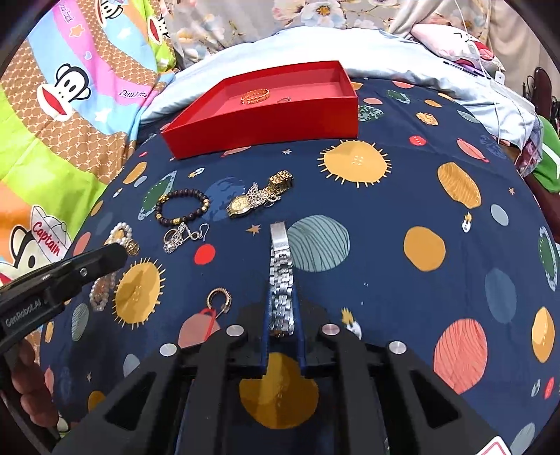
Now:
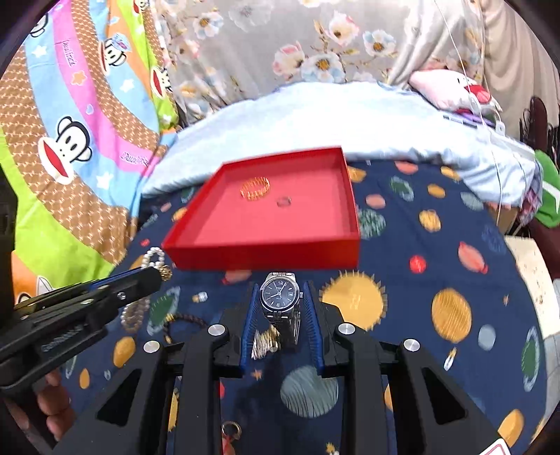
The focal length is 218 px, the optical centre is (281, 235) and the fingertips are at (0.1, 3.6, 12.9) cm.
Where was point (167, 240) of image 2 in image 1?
[165, 130]
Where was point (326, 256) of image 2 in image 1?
[326, 123]
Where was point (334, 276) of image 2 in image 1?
[335, 144]
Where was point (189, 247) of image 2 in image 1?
[187, 125]
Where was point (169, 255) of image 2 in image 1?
[167, 144]
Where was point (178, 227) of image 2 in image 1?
[176, 122]
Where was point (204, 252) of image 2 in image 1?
[203, 130]
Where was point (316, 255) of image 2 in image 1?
[316, 121]
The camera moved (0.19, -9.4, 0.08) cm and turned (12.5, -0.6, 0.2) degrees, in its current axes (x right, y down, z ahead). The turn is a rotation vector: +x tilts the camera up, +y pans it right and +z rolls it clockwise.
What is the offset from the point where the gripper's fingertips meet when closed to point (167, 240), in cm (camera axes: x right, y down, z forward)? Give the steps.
In image 1: (165, 130)
Lens distortion: too large to triangulate
Depth: about 26.0 cm
Right of the camera: about -15.1 cm
Down from the camera: about 0.6 cm
From the fingertips = (right, down, depth) - fingertips = (-15.1, 0.6, 26.0) - (0.1, 3.6, 12.9) = (-15.2, -3.0, 13.1) cm
Would the fingertips close on that exact spot? no
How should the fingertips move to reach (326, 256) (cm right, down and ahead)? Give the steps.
In image 1: (326, 123)
Lens distortion: too large to triangulate
Depth: about 22.2 cm
Right of the camera = (x - centre x) * depth / focal length = (326 - 281) * 22.2 / 218 = 4.6 cm
Down from the camera = (y - centre y) * depth / focal length = (256 - 235) * 22.2 / 218 = 2.1 cm
From the fingertips = (right, down, depth) - fingertips = (4.6, 2.1, 22.2) - (0.1, 3.6, 12.9) = (4.5, -1.5, 9.3) cm
Would the fingertips close on that exact spot? no
